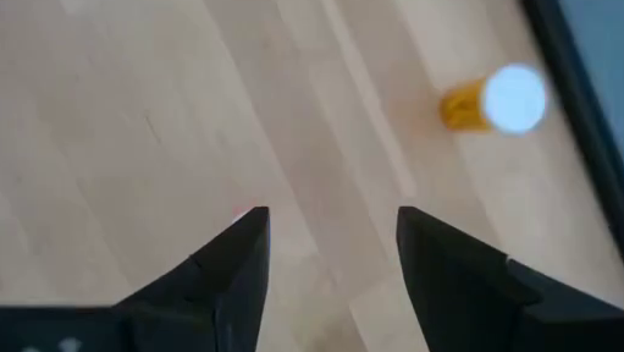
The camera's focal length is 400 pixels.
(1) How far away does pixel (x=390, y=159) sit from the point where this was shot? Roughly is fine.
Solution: around 32 cm
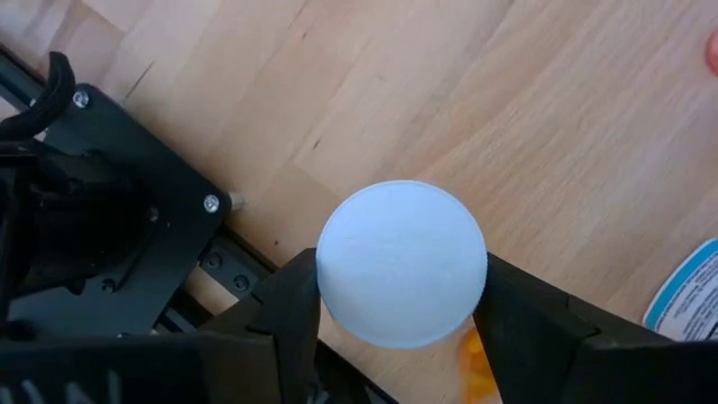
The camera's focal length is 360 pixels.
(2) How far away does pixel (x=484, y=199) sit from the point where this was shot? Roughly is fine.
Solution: around 16 cm
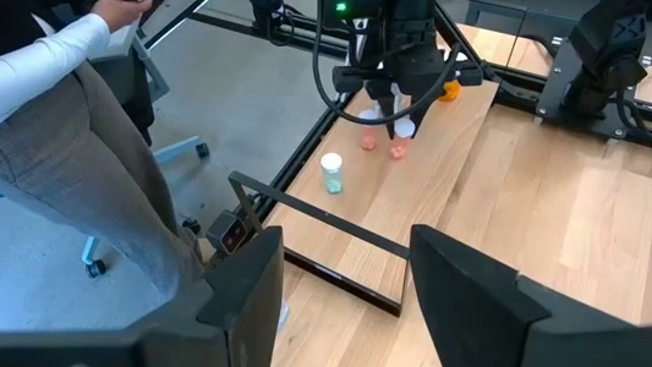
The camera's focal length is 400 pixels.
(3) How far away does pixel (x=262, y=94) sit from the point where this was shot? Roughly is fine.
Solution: around 201 cm
